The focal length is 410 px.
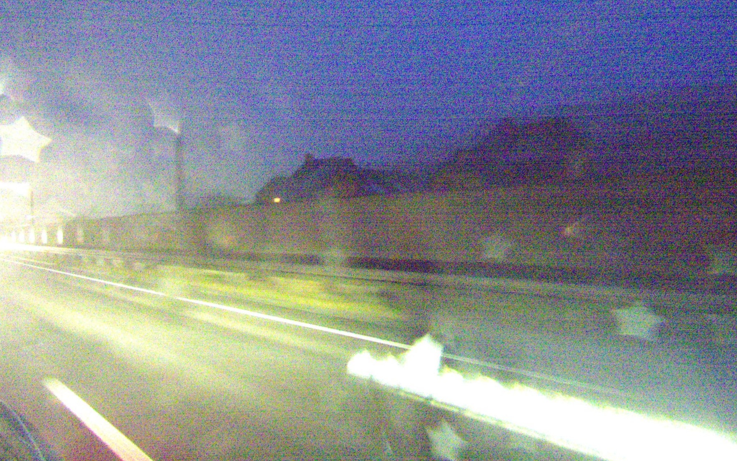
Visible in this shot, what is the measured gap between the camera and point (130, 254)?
16.9 metres

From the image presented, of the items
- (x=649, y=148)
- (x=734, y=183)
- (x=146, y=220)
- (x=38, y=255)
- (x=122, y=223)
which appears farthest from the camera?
(x=38, y=255)

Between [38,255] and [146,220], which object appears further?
[38,255]

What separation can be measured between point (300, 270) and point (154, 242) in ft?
31.7

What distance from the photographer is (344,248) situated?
29.4ft

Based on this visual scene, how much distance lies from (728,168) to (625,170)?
1.02 metres

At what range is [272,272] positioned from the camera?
8911 millimetres

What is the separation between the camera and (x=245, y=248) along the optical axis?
449 inches

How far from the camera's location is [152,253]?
15443 mm

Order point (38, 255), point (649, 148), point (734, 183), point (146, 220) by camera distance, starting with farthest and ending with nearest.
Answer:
point (38, 255) → point (146, 220) → point (649, 148) → point (734, 183)

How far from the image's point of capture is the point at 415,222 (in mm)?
7798

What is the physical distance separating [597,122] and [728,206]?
5.89ft

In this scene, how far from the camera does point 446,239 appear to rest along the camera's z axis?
24.3 feet

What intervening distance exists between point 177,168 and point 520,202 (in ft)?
76.8

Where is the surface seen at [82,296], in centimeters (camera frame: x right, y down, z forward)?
(-676, 151, 959)

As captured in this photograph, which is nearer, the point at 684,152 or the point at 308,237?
the point at 684,152

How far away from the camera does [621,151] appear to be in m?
5.69

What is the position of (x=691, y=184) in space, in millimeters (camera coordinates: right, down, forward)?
(3976, -555, 5231)

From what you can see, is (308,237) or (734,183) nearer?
(734,183)

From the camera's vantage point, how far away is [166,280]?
40.0 ft

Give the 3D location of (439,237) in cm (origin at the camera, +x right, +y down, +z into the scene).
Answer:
(128, 11, 749)

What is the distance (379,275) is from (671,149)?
4334 mm

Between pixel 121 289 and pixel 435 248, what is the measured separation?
840cm
